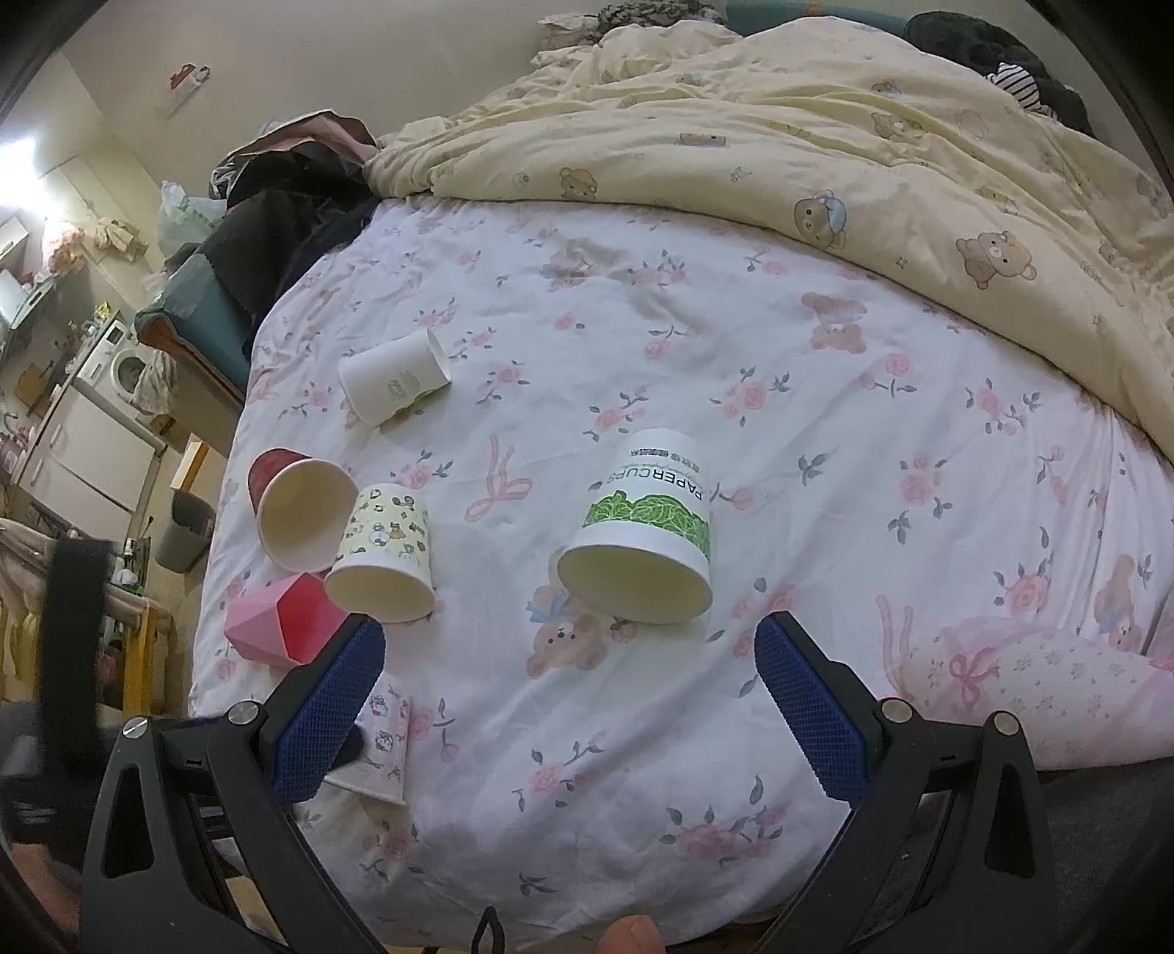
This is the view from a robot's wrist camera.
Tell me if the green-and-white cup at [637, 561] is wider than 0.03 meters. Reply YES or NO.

YES

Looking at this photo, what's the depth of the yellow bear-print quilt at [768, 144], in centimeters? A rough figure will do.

About 32 centimeters from the camera.

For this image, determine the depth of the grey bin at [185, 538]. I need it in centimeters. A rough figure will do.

That's 111 centimeters.

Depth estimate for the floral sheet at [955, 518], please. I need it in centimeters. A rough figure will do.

Its depth is about 17 centimeters.

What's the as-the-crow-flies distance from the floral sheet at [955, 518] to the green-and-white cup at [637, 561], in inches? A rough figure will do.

Close to 7 inches.

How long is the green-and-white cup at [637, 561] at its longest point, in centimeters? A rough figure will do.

around 9 centimeters

